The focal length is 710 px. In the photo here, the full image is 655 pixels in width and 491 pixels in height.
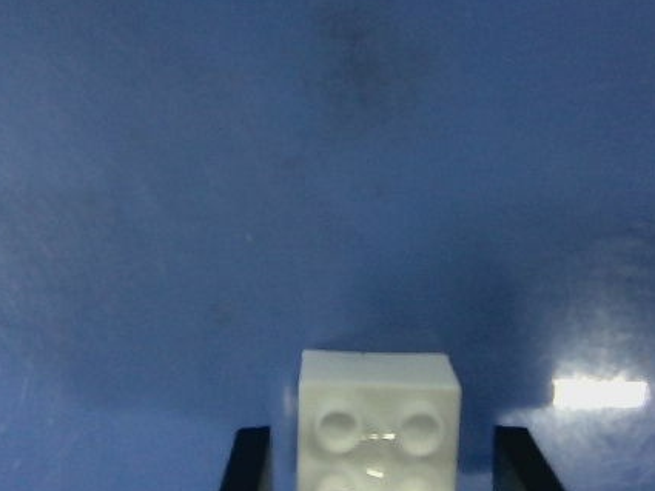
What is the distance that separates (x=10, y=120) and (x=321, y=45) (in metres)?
0.069

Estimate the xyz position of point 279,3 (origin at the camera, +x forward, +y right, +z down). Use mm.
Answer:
(148, -10, -51)

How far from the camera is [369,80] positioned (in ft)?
0.493

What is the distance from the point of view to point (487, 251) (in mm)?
157

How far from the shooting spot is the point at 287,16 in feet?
0.486

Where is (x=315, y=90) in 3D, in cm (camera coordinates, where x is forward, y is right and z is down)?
(15.1, -0.3, -3.3)

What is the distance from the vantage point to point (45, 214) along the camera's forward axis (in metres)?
0.158

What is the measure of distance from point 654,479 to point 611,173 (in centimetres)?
7.2

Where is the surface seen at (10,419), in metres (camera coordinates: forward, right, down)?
(0.168, -0.073, 0.040)

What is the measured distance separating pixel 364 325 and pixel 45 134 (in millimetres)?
82

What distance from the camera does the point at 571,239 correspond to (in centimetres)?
15.6

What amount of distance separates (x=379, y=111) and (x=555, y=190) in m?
0.042

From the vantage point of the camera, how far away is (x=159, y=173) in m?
0.156

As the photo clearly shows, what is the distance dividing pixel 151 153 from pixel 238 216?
23 mm

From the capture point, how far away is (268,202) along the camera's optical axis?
0.156 metres

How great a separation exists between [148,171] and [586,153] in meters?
0.095

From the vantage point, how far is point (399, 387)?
14.4 centimetres

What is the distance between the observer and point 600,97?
15.0 centimetres
